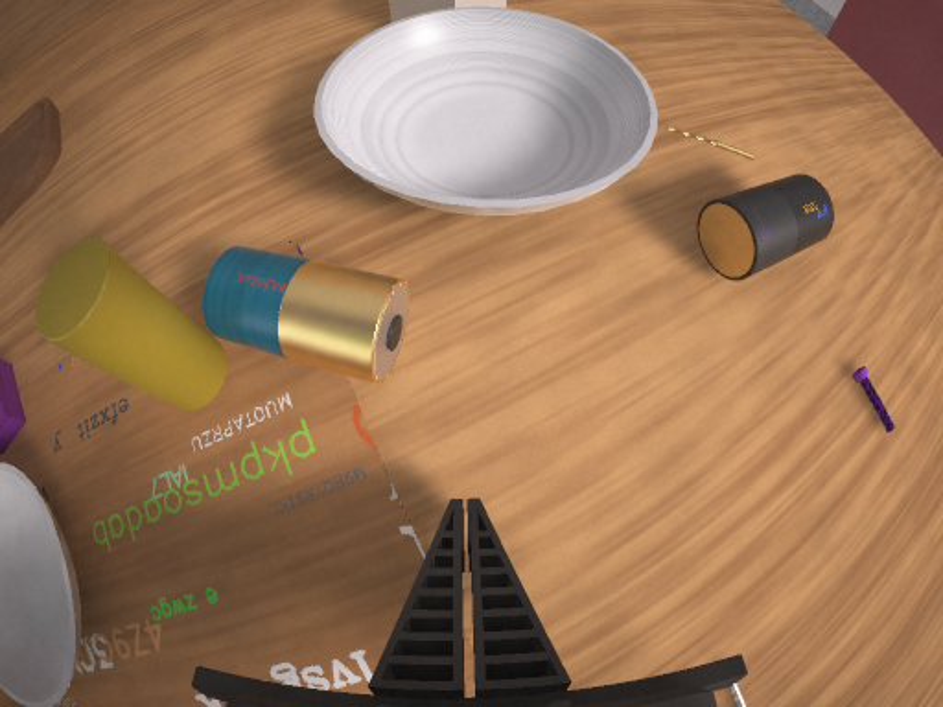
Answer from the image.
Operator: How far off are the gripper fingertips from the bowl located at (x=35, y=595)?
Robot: The bowl located at (x=35, y=595) is 19.2 centimetres away.
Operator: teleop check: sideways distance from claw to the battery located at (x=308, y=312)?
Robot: Looks like 4.3 centimetres left.
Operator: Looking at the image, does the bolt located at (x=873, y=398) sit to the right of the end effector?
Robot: Yes
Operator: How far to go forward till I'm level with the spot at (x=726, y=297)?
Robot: 6.7 centimetres along the approach axis.
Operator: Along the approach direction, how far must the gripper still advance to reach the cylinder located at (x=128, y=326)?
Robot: Approximately 0.6 centimetres.
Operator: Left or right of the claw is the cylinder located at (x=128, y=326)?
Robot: My answer: left.
